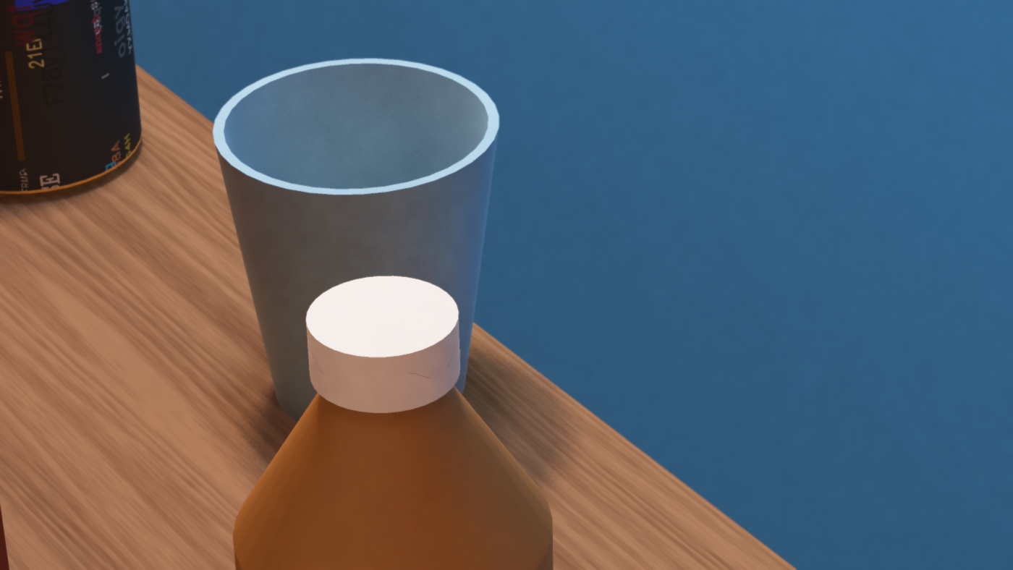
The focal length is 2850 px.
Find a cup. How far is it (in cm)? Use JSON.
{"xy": [354, 228], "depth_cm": 77.6}
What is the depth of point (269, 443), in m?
0.823
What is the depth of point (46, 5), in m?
0.911
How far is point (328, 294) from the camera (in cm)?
56.9
